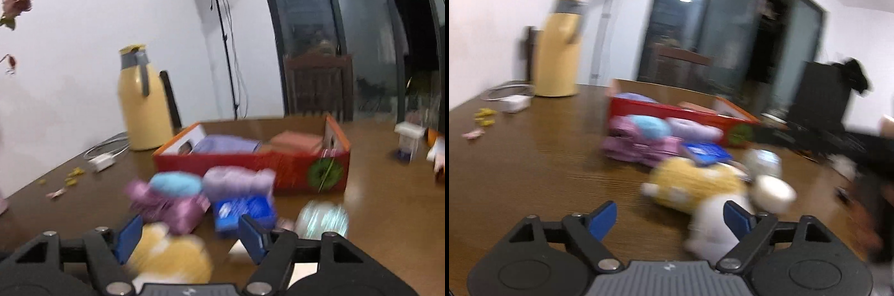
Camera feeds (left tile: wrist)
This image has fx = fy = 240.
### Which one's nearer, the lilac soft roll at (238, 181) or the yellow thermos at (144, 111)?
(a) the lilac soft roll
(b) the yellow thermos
(a) the lilac soft roll

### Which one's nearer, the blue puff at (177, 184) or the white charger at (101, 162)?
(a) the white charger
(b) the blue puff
(b) the blue puff

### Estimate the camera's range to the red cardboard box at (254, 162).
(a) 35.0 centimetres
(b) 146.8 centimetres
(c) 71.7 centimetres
(a) 35.0 centimetres

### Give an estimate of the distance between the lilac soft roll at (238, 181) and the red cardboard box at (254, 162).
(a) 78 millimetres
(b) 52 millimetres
(b) 52 millimetres

